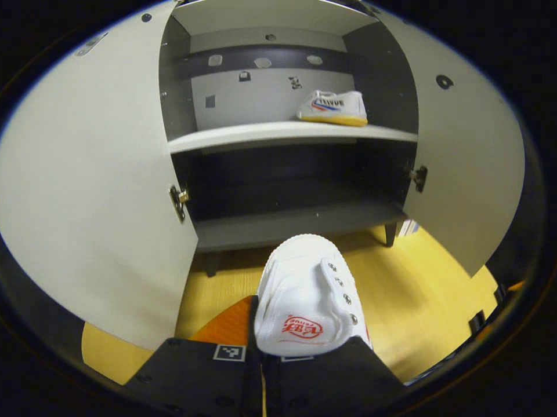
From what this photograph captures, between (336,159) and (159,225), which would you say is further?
(336,159)

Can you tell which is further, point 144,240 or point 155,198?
point 155,198

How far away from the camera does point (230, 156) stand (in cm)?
49.3

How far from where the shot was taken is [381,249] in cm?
41.5

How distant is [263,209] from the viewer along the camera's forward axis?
39.0cm

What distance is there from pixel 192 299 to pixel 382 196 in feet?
1.699

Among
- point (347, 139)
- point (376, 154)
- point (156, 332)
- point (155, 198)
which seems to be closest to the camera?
point (156, 332)

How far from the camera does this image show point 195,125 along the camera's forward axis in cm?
42.1

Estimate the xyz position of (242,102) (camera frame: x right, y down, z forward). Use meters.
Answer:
(-0.093, -0.337, 0.429)

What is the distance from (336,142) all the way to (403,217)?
0.320 meters

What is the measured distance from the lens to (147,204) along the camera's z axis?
0.166 m

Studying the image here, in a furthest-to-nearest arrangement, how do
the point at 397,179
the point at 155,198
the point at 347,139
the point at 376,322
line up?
the point at 347,139, the point at 397,179, the point at 376,322, the point at 155,198

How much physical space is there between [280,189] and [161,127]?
0.333 m

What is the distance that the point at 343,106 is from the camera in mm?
264

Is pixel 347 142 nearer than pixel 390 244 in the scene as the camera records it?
No

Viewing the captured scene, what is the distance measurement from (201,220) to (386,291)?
0.429 m

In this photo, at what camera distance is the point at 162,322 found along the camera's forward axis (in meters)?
0.136

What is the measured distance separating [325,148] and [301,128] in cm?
30.7

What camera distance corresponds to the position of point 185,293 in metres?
0.323

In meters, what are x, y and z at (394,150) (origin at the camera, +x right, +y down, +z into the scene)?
(0.276, -0.152, 0.354)

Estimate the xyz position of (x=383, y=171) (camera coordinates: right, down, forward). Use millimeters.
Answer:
(273, -109, 418)

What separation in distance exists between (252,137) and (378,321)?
0.416 meters

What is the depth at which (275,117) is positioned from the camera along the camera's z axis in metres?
0.472
